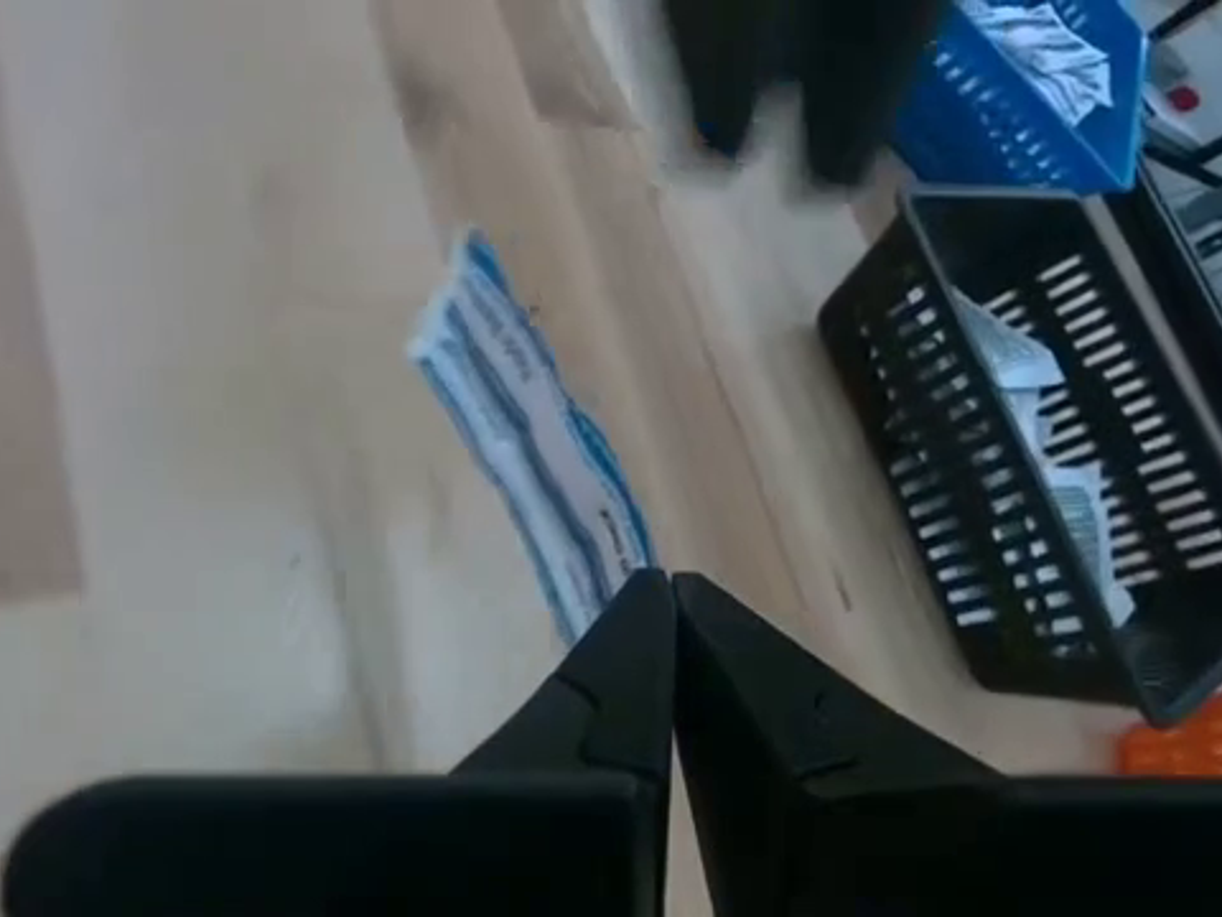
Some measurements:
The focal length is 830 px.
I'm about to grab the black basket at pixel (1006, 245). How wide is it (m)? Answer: Something like 0.148 meters.
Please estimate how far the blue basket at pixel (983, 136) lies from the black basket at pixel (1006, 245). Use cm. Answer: My estimate is 5.9 centimeters.
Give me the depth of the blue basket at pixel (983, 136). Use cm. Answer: Depth: 31.6 centimeters.
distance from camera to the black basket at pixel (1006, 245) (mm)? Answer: About 287 millimeters from the camera.
